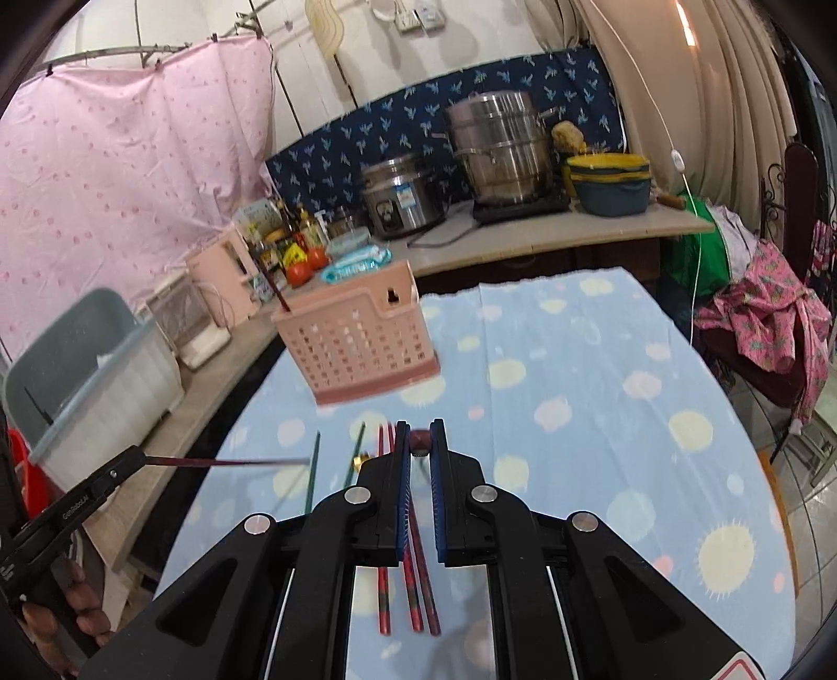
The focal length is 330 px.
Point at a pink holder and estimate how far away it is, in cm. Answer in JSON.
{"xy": [355, 336], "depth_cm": 39.5}
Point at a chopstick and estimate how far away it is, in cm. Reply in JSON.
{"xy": [385, 624], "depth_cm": 18.9}
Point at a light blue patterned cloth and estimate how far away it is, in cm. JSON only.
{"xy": [579, 397], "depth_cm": 32.2}
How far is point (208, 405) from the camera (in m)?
0.479
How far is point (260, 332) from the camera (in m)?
0.671
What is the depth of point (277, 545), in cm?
5.8
